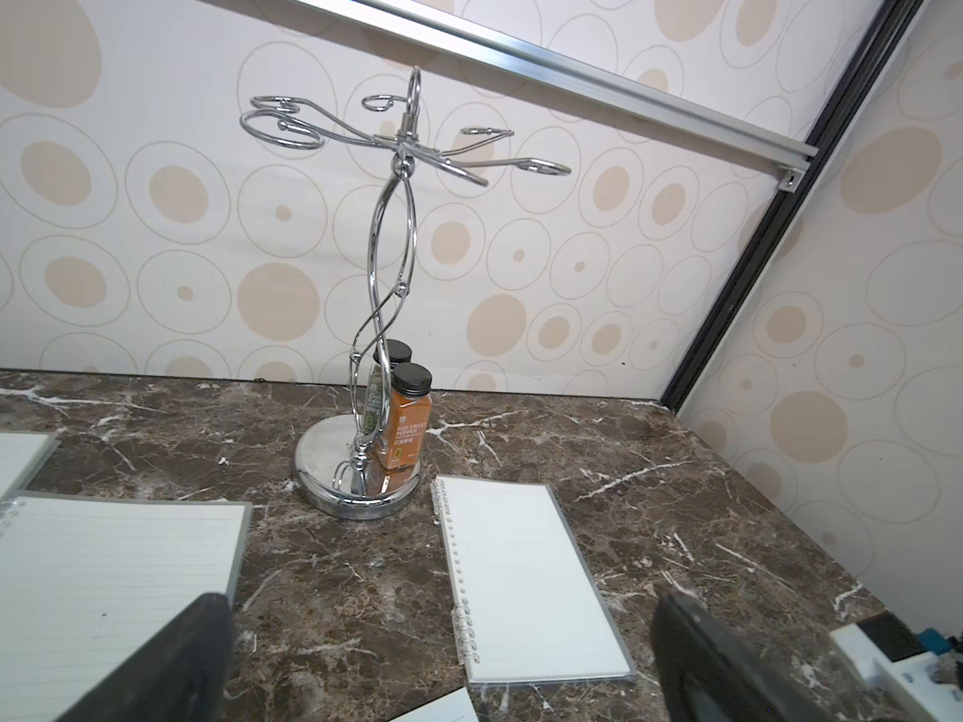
To be in line with the small notebook at (x=535, y=632), the fingertips should slide 8.4 cm right.
Distance from the fingertips to the lined page at (x=81, y=576): 36.7 cm.
The axial distance from the jaws to the small notebook at (x=535, y=632) is 17.8 cm.
Seen from the wrist camera, the chrome hook stand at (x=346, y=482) is offset from the fingertips by 9.8 cm left.
The approach depth from the fingertips to the chrome hook stand is about 28.7 cm.
